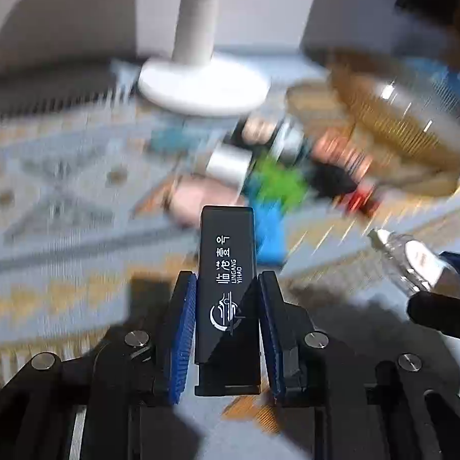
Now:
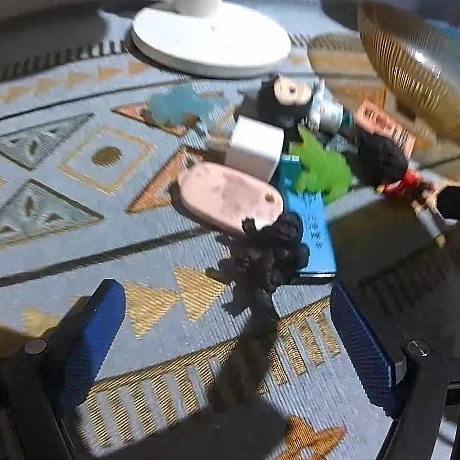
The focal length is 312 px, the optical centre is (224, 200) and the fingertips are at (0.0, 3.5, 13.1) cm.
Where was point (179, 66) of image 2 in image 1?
[176, 107]
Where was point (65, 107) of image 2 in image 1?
[85, 137]
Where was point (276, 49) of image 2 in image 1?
[255, 92]
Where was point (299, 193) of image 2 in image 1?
[260, 202]
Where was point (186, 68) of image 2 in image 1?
[182, 109]
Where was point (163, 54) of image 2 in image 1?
[163, 97]
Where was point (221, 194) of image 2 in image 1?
[200, 203]
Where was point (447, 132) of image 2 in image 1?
[411, 155]
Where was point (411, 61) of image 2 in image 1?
[375, 98]
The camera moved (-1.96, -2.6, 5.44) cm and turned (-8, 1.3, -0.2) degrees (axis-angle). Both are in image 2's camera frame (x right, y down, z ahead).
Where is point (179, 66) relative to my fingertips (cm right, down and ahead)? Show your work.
In image 1: (176, 107)
Lens distortion: too large to triangulate
Estimated depth: about 23.4 cm
Right of the camera: about -3.6 cm
Down from the camera: about -10.8 cm
Offset = (right, down, depth) - fingertips = (-3.6, -10.8, 23.4) - (0.0, 3.5, 13.1) = (-3.6, -14.3, 10.3) cm
Is that point where the fingertips would close? no
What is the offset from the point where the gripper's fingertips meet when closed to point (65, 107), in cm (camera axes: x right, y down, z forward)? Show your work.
In image 1: (85, 137)
Lens distortion: too large to triangulate
Estimated depth: about 19.9 cm
Right of the camera: about -11.6 cm
Down from the camera: about -6.8 cm
Offset = (right, down, depth) - fingertips = (-11.6, -6.8, 19.9) - (0.0, 3.5, 13.1) = (-11.6, -10.3, 6.8) cm
Is that point where the fingertips would close? no
